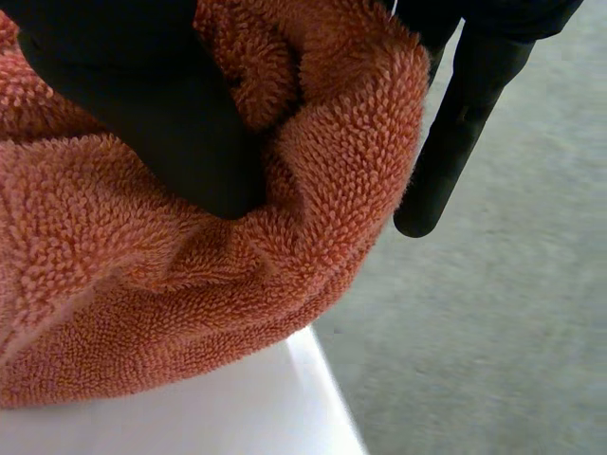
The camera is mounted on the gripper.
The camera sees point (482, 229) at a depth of 22.6in.
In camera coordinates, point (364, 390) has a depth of 23.9in.
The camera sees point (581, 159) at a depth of 22.7in.
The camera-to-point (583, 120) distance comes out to 22.1in.
